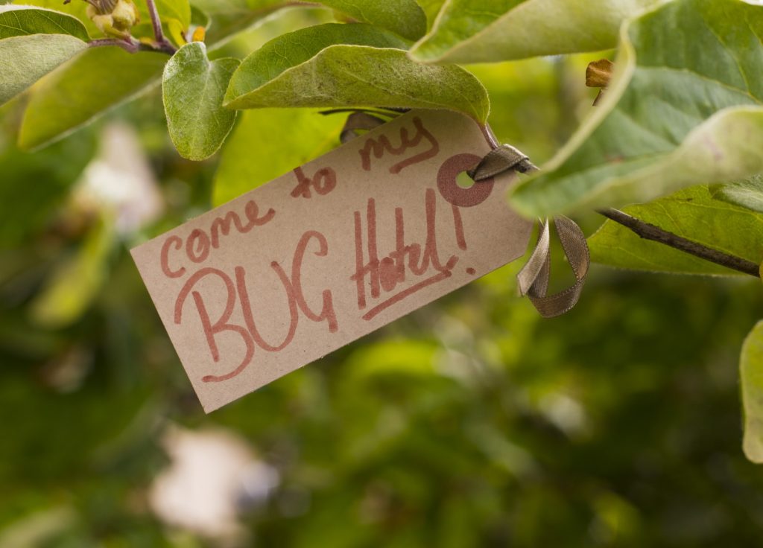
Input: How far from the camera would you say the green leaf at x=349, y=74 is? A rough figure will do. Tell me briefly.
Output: About 30 centimetres from the camera.
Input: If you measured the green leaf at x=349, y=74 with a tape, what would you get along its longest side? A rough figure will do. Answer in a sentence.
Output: It comes to about 6 centimetres.
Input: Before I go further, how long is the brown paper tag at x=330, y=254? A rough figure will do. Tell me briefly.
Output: About 11 centimetres, I think.
